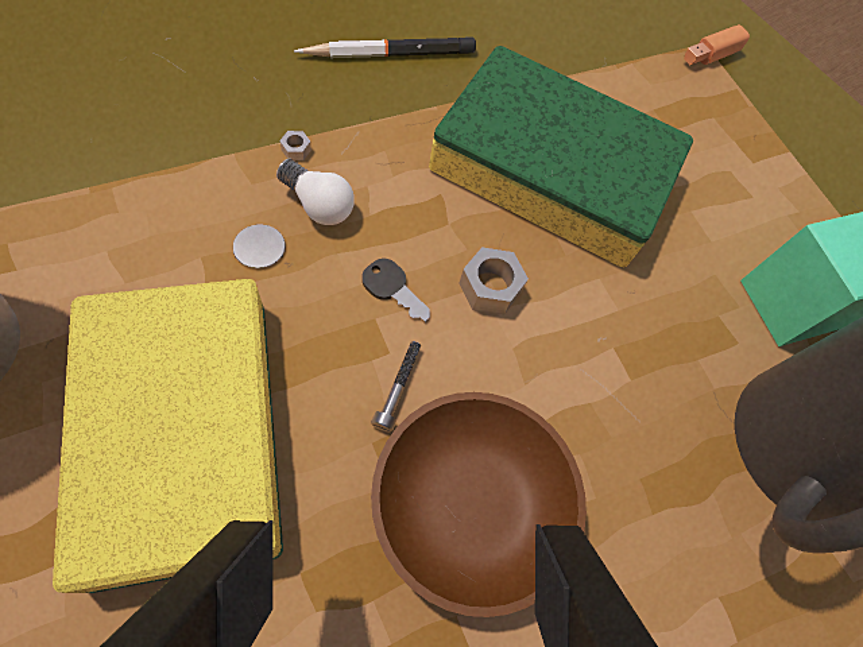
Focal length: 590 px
<question>Question for the scene: gripper goes 7.9 cm ahead in its facing direction — is the nut at pixel <498, 267> still beyond it? True or false?</question>
<answer>true</answer>
<question>Question for the scene: gripper goes 2.2 cm ahead in its facing direction — is the sponge at pixel <162, 432> still beyond it? True or false?</question>
<answer>true</answer>
<question>Question for the scene: gripper goes 5 cm ahead in its facing direction — is the bowl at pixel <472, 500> still beyond it? True or false?</question>
<answer>true</answer>
<question>Question for the scene: gripper goes 30 cm ahead in its facing direction — is the nut at pixel <295, 139> still beyond it? True or false?</question>
<answer>false</answer>
<question>Question for the scene: gripper goes 7.7 cm ahead in its facing direction — is the key still beyond it? True or false?</question>
<answer>true</answer>
<question>Question for the scene: gripper goes 7 cm ahead in its facing direction — is the bolt still beyond it? True or false?</question>
<answer>true</answer>
